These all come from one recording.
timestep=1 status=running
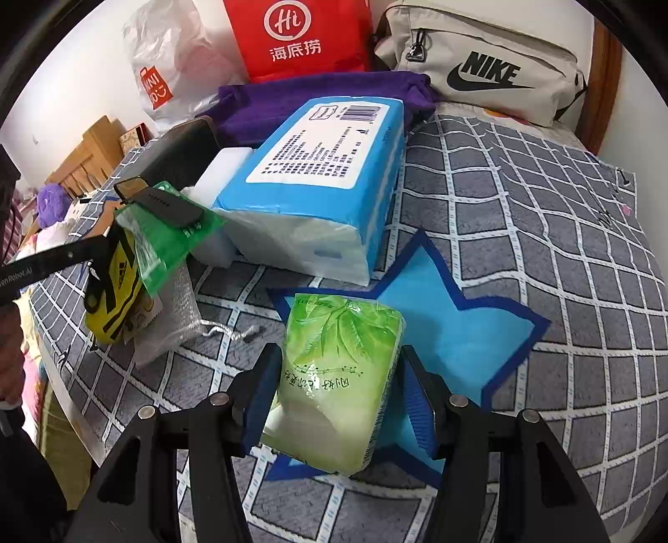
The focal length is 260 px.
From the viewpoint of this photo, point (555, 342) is 4 inches away.
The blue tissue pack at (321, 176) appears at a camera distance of 5 inches.
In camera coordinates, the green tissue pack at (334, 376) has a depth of 4 inches.
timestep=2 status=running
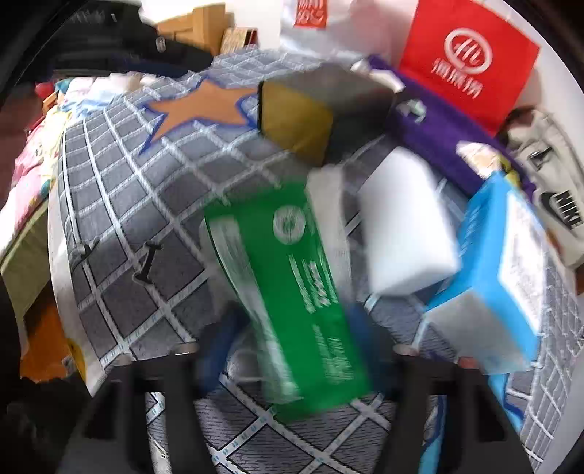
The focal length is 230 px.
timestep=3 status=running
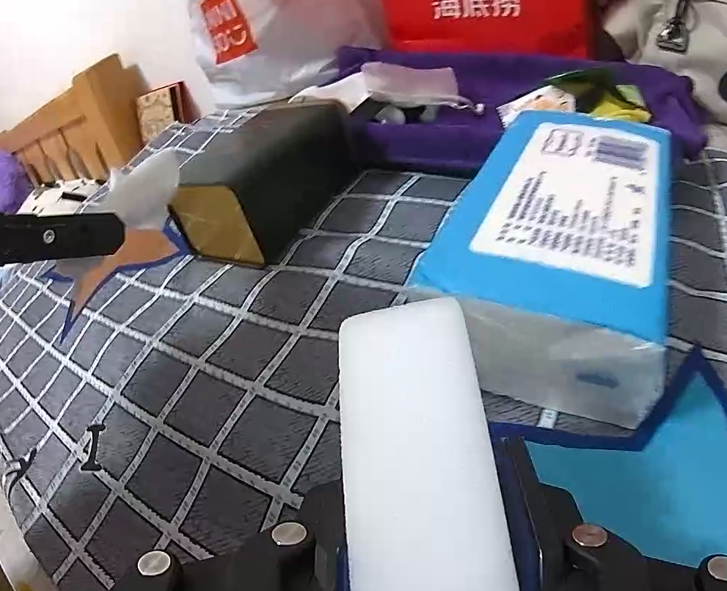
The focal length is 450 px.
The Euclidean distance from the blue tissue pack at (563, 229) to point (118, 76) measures 42 inches.
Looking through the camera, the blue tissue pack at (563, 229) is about 6 inches away.
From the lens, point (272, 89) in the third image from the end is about 14 inches away.
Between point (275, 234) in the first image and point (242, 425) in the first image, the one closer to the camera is point (242, 425) in the first image.
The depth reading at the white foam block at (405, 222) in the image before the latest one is 4 inches.
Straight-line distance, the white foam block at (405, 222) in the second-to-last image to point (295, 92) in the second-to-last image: 5 inches.
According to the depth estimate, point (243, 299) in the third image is 10 inches from the camera.
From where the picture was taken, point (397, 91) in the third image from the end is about 11 inches away.
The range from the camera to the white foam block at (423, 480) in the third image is 3 inches.
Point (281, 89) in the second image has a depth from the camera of 6 inches.
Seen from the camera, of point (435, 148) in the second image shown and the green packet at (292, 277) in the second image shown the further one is point (435, 148) in the second image shown.
